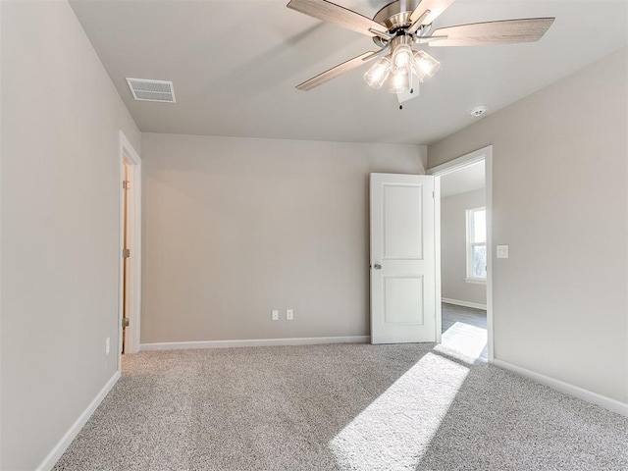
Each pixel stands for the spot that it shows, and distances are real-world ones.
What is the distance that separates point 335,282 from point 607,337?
8.33ft

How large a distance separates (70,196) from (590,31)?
10.2 feet

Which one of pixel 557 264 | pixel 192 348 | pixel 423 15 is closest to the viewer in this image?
pixel 423 15

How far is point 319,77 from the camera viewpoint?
6.72 ft

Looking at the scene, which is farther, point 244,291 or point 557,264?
point 244,291

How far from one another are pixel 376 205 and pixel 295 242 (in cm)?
101

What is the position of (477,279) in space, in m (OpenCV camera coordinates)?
(3.12, 0.83, 7.25)

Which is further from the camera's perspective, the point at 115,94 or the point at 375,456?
the point at 115,94

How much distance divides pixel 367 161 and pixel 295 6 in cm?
311

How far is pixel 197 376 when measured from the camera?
311cm

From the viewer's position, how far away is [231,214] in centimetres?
419

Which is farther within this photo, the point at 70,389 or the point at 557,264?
the point at 557,264

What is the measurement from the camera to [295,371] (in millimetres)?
3254

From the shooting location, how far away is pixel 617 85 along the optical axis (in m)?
2.46

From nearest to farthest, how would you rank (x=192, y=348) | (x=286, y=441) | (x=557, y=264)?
(x=286, y=441), (x=557, y=264), (x=192, y=348)

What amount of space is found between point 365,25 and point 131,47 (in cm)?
155

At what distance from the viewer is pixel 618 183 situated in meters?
2.45

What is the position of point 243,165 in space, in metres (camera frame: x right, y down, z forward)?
(-0.79, -0.79, 4.25)

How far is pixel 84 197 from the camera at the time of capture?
2262 millimetres

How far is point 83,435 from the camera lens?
83.0 inches

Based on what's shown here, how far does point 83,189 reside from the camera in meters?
2.25

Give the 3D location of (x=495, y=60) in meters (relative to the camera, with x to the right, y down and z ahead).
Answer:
(1.23, -1.19, 2.57)

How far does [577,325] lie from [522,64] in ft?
6.14
